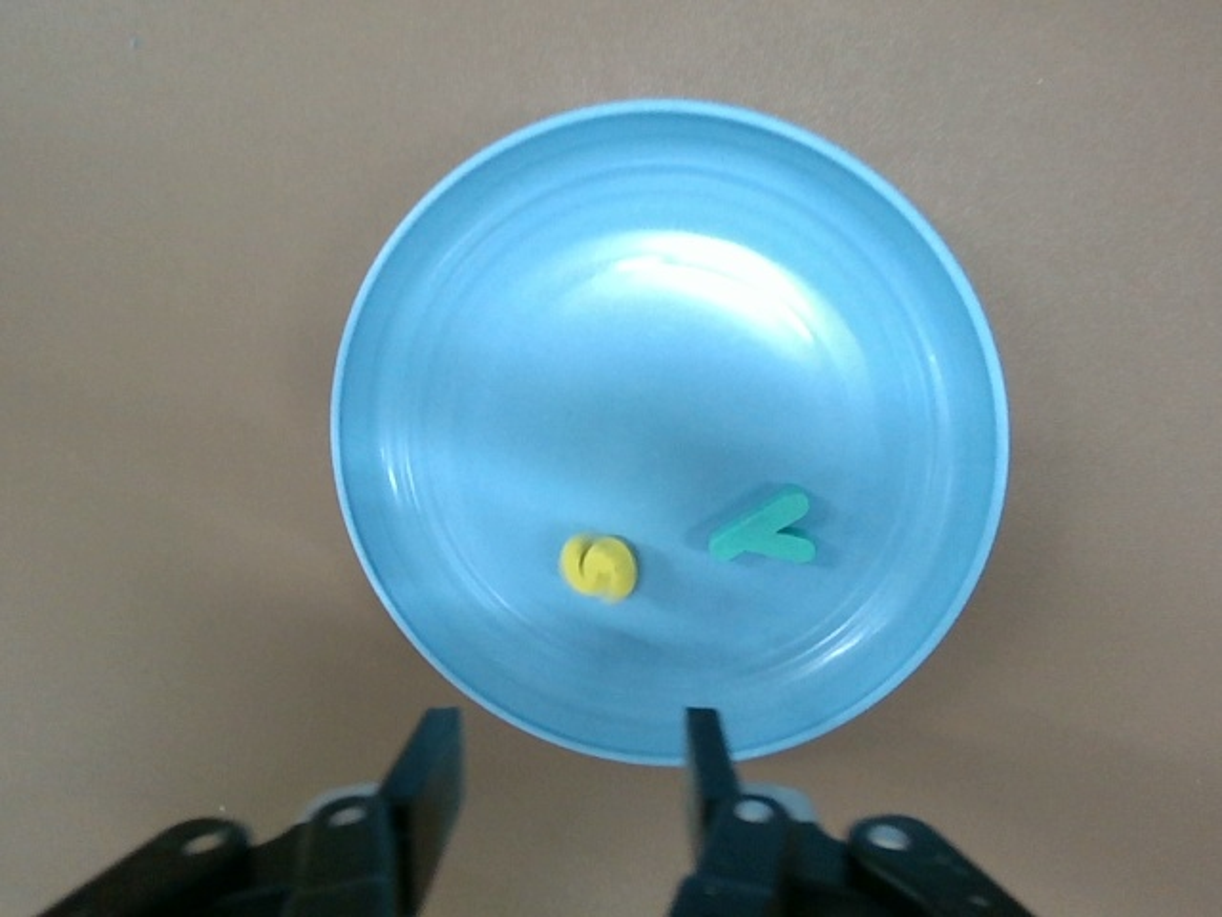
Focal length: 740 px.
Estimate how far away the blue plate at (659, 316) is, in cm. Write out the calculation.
Physical span ≈ 19.6 cm
Edge pixels: (333, 432), (1007, 432)
Span in pixels = 1007 − 333 = 674 px
Depth = focal length × physical span / span in pixels = 740 × 19.6 / 674 = 21.5 cm
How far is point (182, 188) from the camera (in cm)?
24.4
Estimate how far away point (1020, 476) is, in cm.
22.7
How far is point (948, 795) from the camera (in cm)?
25.6
